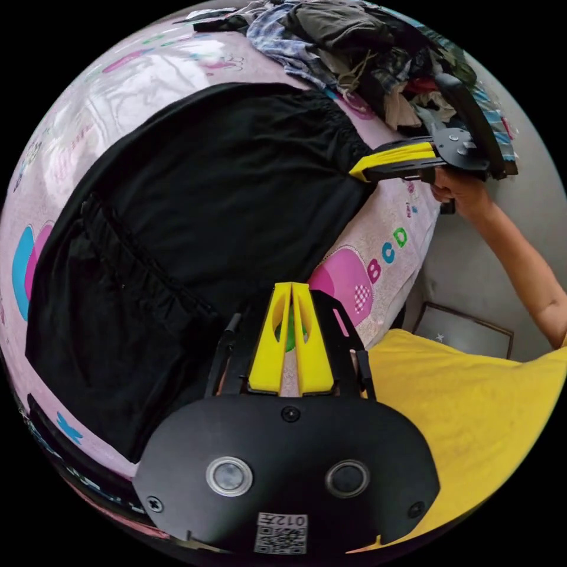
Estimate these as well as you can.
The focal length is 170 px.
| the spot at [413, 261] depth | 0.408 metres. |
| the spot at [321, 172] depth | 0.235 metres. |
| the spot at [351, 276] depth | 0.300 metres. |
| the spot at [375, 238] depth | 0.344 metres. |
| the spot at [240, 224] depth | 0.197 metres. |
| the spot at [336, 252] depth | 0.283 metres. |
